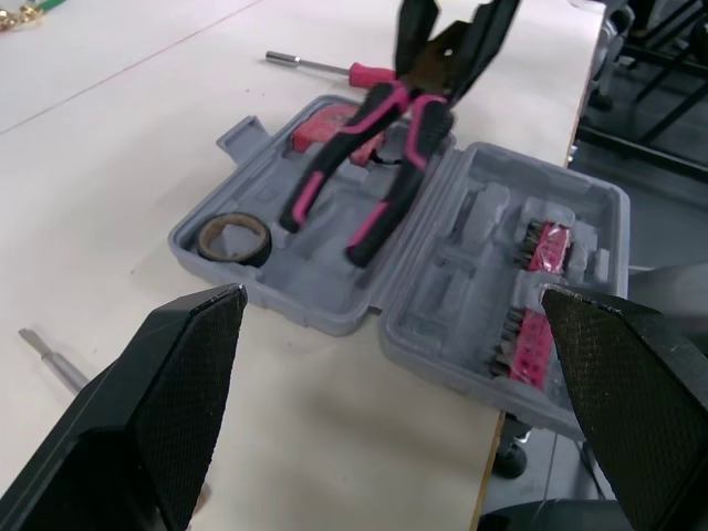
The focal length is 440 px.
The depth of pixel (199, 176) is 31.0 cm.
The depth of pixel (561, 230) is 28.1 cm.
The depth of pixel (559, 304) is 9.7 cm.
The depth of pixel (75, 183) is 29.4 cm.
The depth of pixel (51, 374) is 20.6 cm.
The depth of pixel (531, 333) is 22.9 cm.
